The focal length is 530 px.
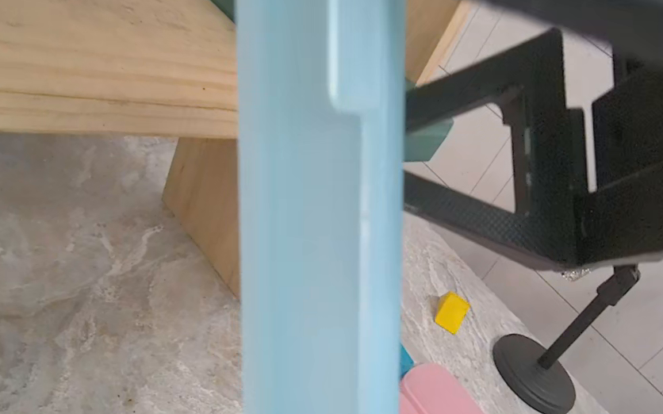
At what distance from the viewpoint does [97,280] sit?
42.7 centimetres

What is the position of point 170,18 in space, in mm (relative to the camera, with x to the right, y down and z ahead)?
(-89, -93, 314)

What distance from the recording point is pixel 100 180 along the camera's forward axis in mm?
527

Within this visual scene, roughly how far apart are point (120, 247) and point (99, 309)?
75mm

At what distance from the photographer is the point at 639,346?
0.697 metres

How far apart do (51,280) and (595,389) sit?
0.699m

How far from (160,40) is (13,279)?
0.725 feet

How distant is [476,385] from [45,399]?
41.9 centimetres

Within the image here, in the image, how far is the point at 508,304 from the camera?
78.6 cm

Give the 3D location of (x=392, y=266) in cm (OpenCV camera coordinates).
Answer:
(0.7, 0.7, 6.2)

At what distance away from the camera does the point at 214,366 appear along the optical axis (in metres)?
0.412

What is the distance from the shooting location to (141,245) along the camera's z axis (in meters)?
0.482

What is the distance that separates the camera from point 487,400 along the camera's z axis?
55.0cm

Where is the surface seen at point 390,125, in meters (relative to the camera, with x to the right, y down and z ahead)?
(0.006, -0.008, 0.060)

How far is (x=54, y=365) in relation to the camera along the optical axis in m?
0.351

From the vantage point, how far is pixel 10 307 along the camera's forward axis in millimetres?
371
